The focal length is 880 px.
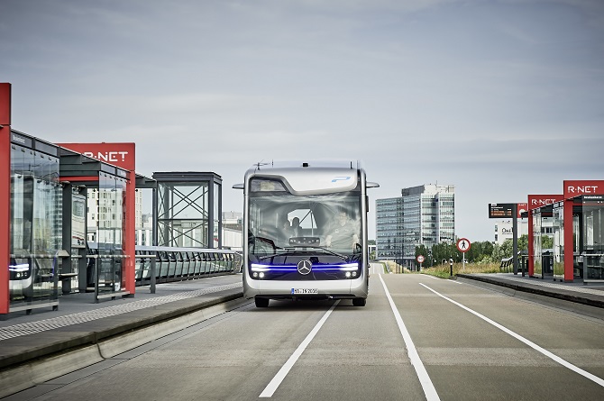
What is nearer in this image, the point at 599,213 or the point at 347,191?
the point at 347,191

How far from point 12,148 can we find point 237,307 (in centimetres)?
933

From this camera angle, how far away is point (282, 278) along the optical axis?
2136 cm

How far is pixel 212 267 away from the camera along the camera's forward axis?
47562 mm

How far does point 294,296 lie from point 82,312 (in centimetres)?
547

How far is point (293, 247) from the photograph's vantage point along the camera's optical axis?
21.5m

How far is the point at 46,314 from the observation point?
17.6 metres

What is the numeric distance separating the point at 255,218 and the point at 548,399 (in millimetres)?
13756

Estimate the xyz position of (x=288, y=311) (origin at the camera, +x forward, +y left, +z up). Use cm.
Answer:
(2239, 33, -284)

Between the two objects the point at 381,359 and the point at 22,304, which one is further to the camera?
the point at 22,304

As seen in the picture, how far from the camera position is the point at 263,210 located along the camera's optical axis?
72.1 ft

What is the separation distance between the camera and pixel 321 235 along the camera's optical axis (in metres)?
21.7

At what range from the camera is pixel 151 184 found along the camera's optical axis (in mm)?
26750

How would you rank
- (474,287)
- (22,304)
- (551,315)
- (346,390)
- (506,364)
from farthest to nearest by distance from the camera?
(474,287)
(551,315)
(22,304)
(506,364)
(346,390)

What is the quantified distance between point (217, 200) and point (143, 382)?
124ft

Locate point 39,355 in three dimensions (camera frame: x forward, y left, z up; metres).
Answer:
(10.54, 3.16, -1.87)

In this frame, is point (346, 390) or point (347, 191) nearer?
point (346, 390)

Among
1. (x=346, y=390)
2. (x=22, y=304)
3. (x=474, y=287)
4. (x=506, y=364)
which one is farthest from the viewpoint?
(x=474, y=287)

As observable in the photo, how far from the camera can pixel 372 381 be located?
32.6 ft

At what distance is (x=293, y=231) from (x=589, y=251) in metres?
22.3

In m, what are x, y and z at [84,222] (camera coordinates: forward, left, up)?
(24.86, 6.18, -0.61)

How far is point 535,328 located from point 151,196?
111 feet

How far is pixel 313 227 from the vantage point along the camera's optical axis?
21734 mm
